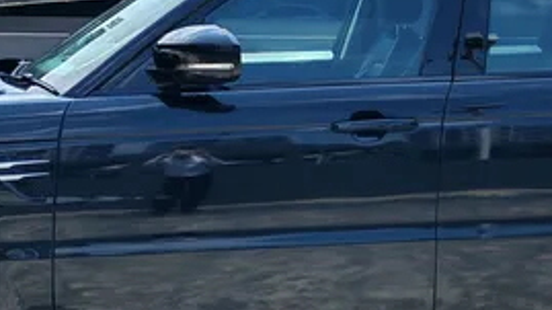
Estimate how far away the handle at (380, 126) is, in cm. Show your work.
Edges: (331, 127), (417, 127)
Actual size ≈ 25.8 cm
Size in the image = 417 − 331 = 86 px
Focal length ≈ 1230 px
Distance from the camera = focal length × actual size / size in the image = 1230 × 25.8 / 86 = 369.0 cm
